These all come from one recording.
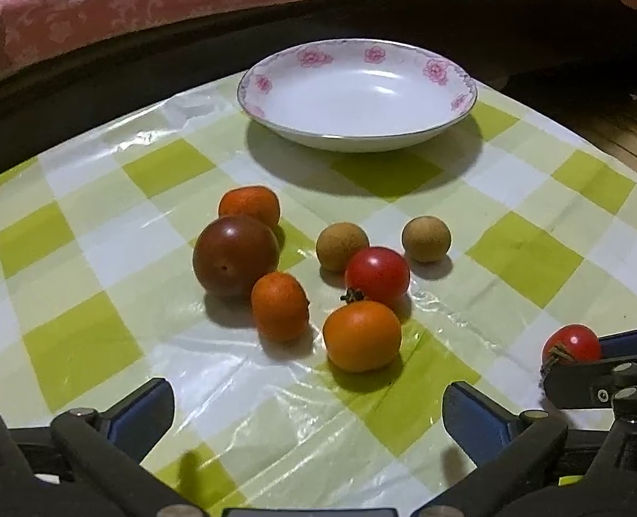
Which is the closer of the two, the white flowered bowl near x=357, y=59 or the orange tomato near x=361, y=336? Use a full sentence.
Of the orange tomato near x=361, y=336 and the white flowered bowl near x=357, y=59, the one nearer the lens is the orange tomato.

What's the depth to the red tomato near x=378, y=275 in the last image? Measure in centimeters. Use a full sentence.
The red tomato near x=378, y=275 in the last image is at a depth of 20.0cm.

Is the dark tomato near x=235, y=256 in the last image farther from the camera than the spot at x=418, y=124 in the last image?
No.

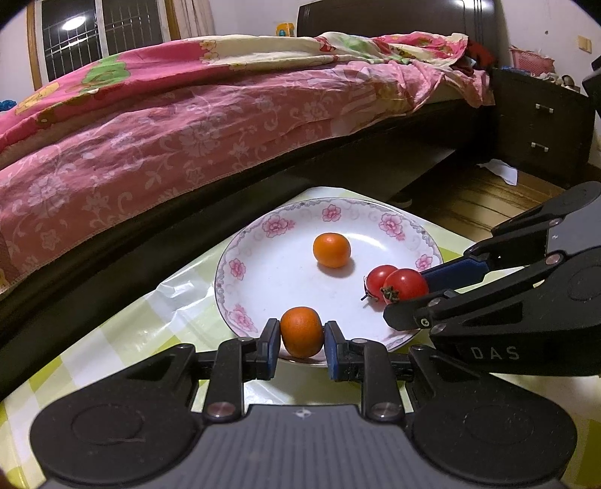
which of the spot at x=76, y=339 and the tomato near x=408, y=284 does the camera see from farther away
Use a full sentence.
Between the spot at x=76, y=339 and the tomato near x=408, y=284, the one lying at greater depth is the spot at x=76, y=339.

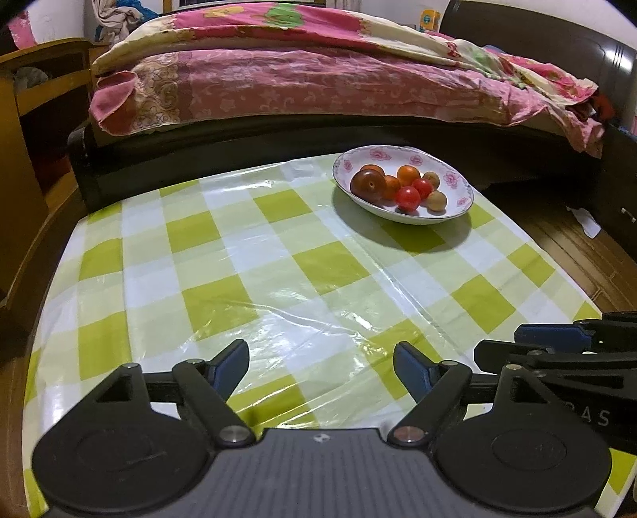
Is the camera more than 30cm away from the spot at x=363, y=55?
Yes.

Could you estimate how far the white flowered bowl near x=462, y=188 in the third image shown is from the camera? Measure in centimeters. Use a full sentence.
The white flowered bowl near x=462, y=188 in the third image shown has a depth from the camera of 34.7cm.

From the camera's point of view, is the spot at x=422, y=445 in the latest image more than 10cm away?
No.

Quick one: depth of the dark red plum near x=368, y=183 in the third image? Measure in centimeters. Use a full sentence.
The dark red plum near x=368, y=183 in the third image lies at roughly 31.0cm from the camera.

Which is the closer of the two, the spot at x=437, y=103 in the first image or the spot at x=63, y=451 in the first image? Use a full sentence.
From the camera's viewpoint, the closer of the spot at x=437, y=103 in the first image and the spot at x=63, y=451 in the first image is the spot at x=63, y=451 in the first image.

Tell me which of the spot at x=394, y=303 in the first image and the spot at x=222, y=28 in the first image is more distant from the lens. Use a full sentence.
As for the spot at x=394, y=303 in the first image and the spot at x=222, y=28 in the first image, the farther away is the spot at x=222, y=28 in the first image.

